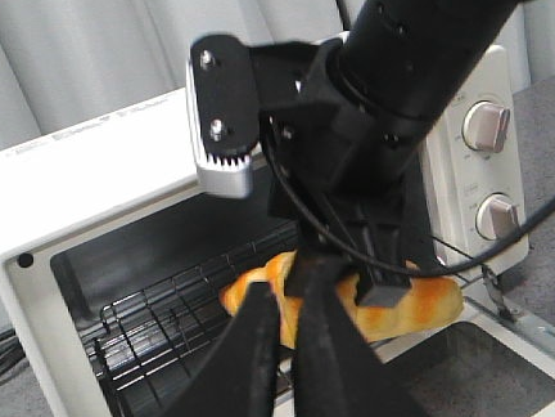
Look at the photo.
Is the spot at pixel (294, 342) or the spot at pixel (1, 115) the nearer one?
the spot at pixel (294, 342)
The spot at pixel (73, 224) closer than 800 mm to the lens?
yes
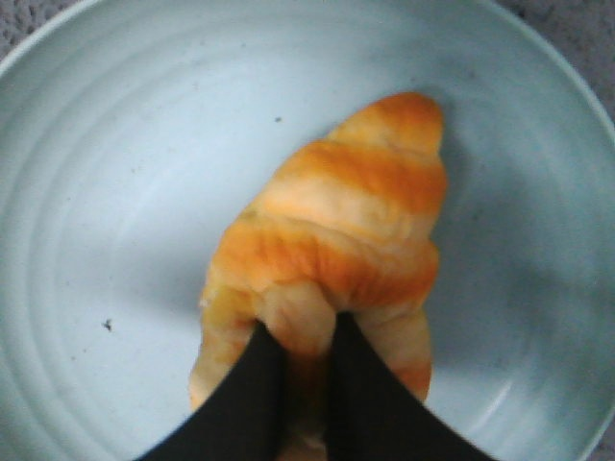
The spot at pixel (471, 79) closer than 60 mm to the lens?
no
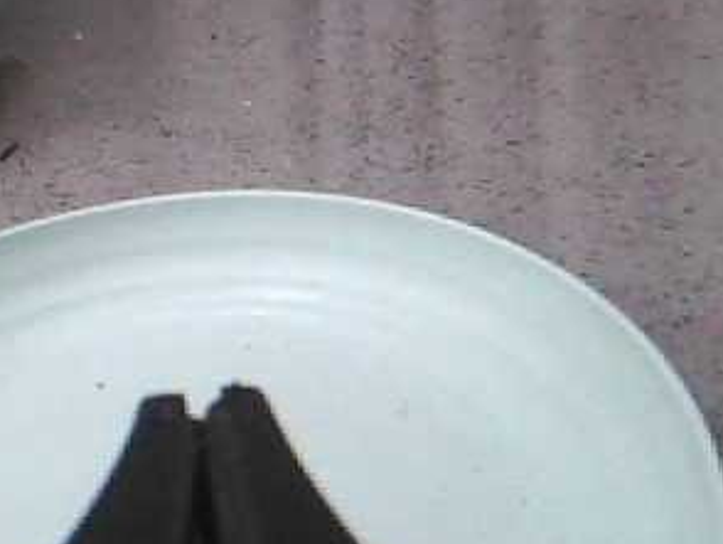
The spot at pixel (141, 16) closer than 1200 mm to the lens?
yes
